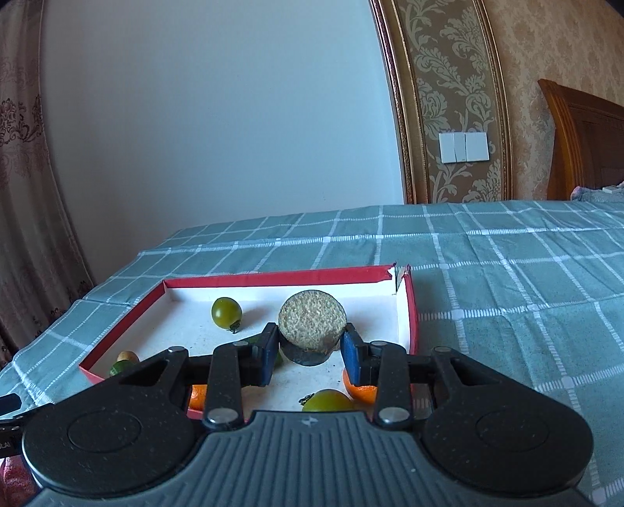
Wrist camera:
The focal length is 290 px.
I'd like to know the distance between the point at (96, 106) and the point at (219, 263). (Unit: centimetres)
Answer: Roughly 84.7 centimetres
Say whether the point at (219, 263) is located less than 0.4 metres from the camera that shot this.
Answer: No
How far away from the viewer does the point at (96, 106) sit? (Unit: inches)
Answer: Roughly 28.7 inches
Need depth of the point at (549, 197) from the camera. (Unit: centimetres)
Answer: Roughly 81.2 centimetres
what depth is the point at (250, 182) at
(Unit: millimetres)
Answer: Roughly 859 millimetres
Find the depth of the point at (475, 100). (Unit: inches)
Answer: Roughly 26.6 inches
